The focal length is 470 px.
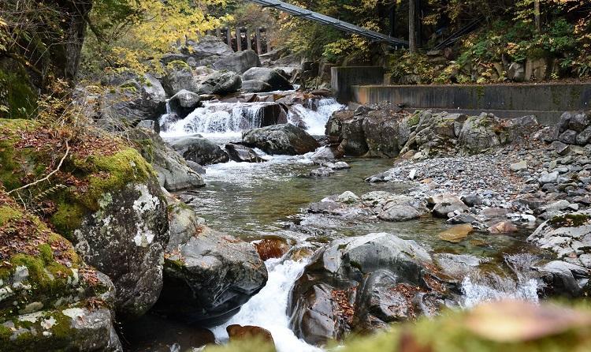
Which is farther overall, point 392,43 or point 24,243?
point 392,43

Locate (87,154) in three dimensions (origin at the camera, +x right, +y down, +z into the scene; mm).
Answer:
(-2157, -224, 4883)

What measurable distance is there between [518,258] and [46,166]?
6.54 m

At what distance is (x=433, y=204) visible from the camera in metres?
10.2

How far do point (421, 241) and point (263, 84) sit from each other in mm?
23264

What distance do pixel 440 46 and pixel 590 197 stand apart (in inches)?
566

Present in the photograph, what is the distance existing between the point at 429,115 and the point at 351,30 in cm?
833

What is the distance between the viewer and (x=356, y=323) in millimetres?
5910

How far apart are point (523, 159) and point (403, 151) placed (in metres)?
4.57

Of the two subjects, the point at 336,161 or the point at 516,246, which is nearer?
the point at 516,246

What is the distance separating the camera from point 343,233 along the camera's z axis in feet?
29.1

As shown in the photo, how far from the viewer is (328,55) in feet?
87.3

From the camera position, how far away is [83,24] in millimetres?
8672

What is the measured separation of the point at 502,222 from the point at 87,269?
288 inches

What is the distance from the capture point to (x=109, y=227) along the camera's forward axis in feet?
15.3

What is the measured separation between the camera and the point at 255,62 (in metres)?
41.0

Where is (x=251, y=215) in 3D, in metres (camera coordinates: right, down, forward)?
(-0.94, 0.84, 10.19)

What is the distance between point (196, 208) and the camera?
35.9 ft

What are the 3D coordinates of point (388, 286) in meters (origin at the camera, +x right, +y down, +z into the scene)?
(1.24, 1.47, 6.26)

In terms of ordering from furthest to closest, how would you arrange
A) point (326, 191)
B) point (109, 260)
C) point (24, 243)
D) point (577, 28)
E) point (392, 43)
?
point (392, 43) > point (577, 28) > point (326, 191) > point (109, 260) > point (24, 243)

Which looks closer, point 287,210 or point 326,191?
point 287,210

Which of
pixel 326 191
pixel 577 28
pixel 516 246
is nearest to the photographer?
pixel 516 246

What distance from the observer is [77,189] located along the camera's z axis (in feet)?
15.1
